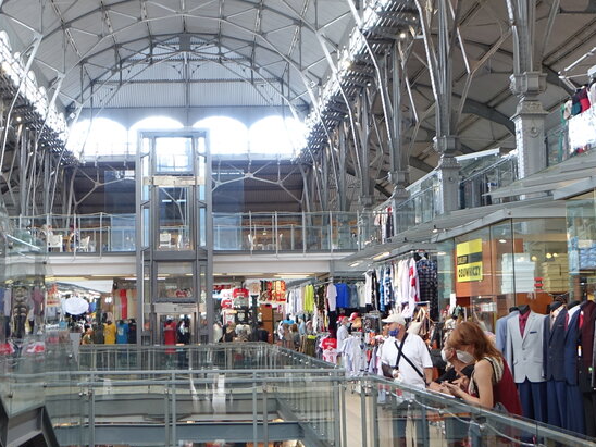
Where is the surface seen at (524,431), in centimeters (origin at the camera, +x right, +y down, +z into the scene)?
(108, 100, 501)

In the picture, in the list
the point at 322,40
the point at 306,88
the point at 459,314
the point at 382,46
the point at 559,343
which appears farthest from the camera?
the point at 306,88

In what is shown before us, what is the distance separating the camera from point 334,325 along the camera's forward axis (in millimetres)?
25665

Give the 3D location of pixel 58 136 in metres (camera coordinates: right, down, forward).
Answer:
(-9.13, -3.32, 38.24)

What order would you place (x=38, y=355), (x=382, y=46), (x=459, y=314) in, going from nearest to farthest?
(x=38, y=355)
(x=459, y=314)
(x=382, y=46)

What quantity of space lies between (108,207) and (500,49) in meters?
25.0

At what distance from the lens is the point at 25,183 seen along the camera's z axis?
34.4m

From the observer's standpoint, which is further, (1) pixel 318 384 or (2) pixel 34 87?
(2) pixel 34 87

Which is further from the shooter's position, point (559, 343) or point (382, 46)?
point (382, 46)

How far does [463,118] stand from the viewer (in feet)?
123

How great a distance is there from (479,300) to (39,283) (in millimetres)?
7883

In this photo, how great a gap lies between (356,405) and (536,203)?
12.5 ft

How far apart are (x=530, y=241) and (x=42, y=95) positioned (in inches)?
999

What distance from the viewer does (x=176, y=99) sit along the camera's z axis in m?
47.1

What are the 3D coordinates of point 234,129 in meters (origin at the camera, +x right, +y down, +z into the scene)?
(-2.99, -4.37, 47.57)

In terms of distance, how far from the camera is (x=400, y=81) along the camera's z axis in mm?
24621

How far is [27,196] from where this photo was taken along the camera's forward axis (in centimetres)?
3558

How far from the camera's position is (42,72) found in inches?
1478

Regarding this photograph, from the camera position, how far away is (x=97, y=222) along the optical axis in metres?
32.0

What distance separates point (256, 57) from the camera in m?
44.8

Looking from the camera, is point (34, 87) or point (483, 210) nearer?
point (483, 210)

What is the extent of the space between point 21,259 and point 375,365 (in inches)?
383

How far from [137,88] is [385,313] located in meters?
28.4
